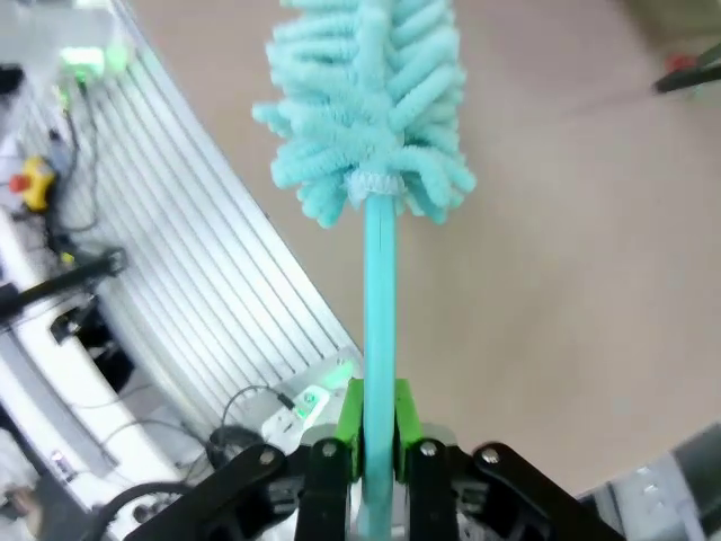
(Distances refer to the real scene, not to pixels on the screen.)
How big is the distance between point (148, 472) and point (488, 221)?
83.6 centimetres

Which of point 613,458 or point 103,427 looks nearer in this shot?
point 613,458

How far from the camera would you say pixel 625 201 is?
29.5 cm

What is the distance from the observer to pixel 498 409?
402mm

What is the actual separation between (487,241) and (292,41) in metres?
0.27

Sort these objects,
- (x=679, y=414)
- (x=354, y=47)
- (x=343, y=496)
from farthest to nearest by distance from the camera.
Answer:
(x=679, y=414) → (x=354, y=47) → (x=343, y=496)

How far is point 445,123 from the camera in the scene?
0.12 meters

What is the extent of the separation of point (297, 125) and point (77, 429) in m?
1.02

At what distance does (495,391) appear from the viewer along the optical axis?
15.61 inches

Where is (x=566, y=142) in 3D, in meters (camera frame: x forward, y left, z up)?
(0.299, -0.180, 0.118)

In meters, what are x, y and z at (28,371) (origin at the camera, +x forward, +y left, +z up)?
(0.788, 0.814, -0.222)

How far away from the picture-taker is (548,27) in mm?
270

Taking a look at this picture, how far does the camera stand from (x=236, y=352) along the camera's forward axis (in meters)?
0.68

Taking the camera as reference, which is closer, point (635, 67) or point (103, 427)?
point (635, 67)

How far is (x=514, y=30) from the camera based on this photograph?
28.1 centimetres

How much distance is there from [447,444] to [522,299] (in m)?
0.28

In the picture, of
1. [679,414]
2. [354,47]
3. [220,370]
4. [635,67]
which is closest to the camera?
[354,47]

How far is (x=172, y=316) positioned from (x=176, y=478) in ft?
1.13

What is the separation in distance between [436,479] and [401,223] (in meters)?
0.30

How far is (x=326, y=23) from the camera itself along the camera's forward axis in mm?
115

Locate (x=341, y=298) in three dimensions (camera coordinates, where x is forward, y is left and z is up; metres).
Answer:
(0.418, 0.010, -0.015)

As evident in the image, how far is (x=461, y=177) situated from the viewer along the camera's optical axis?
12.2 cm

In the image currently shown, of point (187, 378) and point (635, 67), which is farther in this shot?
point (187, 378)
